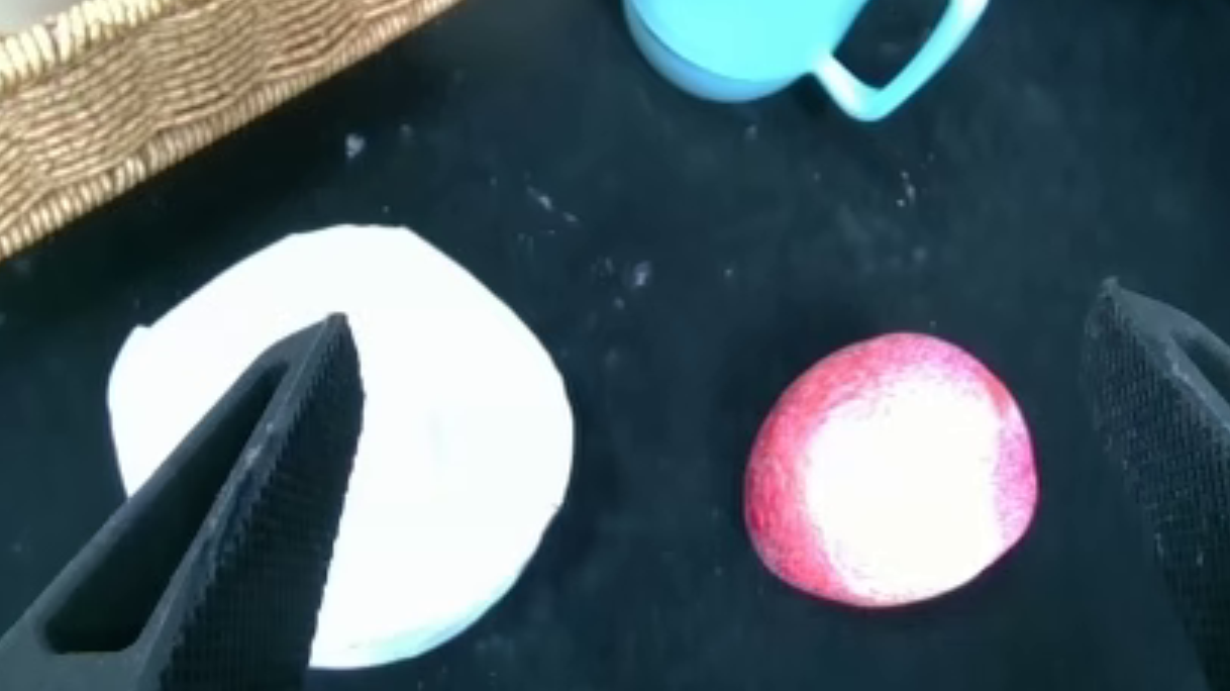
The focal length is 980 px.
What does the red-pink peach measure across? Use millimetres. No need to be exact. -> About 73 mm, judging by the image.
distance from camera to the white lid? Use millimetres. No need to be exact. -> I'd estimate 231 mm.
